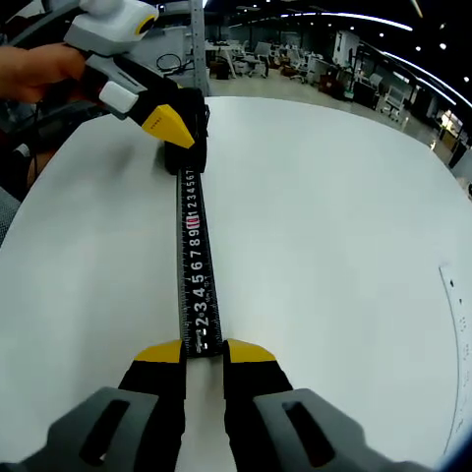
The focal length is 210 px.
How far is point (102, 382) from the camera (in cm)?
10.9
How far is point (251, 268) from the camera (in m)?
0.157
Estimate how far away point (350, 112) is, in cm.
237.5
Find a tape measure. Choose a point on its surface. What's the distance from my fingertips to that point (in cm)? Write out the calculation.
Where the fingertips would meet: at (214, 337), depth: about 12.5 cm
Tape measure: at (201, 333), depth: about 11.4 cm
Ahead = object depth - fingertip depth = 11.4 - 12.5 = -1.1 cm
Right of the fingertips: about -0.8 cm
Down from the fingertips: about -0.8 cm
Straight-line distance = sqrt(ahead^2 + right^2 + down^2) = sqrt((-1.1)^2 + (-0.8)^2 + (-0.8)^2) = 1.6 cm
